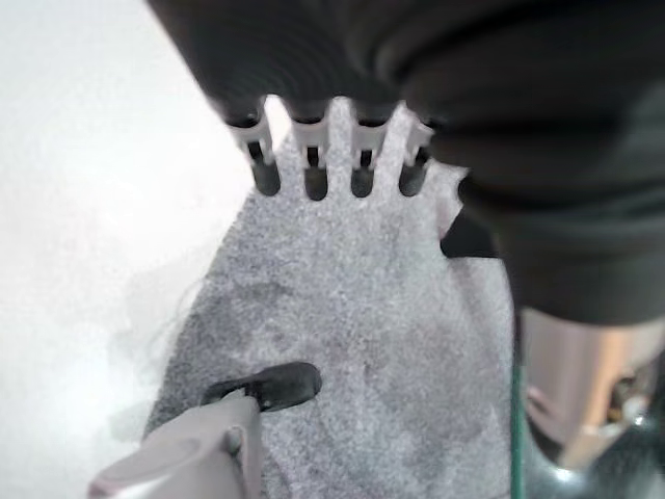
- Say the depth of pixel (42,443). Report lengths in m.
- Approximately 0.521 metres.
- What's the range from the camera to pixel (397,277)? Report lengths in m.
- It's about 0.653 metres away.
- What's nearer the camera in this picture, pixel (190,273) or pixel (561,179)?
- pixel (561,179)
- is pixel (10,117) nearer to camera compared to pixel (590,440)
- Nope.
